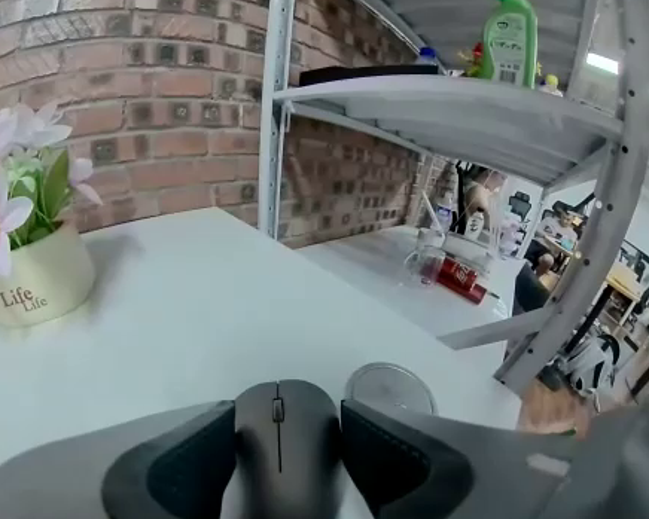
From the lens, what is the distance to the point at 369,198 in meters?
0.93

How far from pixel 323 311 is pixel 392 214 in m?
1.02

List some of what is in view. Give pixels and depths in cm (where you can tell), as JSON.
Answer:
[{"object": "mouse", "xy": [285, 504]}, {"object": "white table", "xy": [176, 344], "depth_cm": 13.8}, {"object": "cream pot", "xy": [51, 283]}]

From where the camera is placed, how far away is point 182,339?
0.469 feet

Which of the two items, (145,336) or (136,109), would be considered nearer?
(145,336)

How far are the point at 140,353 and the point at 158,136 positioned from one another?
16.65 inches

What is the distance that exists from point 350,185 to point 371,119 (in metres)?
0.23

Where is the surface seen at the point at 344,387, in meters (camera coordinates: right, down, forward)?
(0.016, 0.085, 0.136)

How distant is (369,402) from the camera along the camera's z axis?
82 mm

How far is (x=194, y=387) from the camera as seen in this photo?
112 millimetres

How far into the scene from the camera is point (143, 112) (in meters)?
0.30

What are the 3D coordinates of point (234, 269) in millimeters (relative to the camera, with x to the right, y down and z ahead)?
(-104, 11, 247)

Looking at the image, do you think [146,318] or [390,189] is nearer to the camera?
[146,318]

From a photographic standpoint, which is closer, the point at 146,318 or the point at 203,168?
the point at 146,318

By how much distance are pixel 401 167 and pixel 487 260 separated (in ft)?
1.85

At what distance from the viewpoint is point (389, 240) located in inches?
36.34

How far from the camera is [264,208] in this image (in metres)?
0.53

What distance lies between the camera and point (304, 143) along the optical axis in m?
0.60
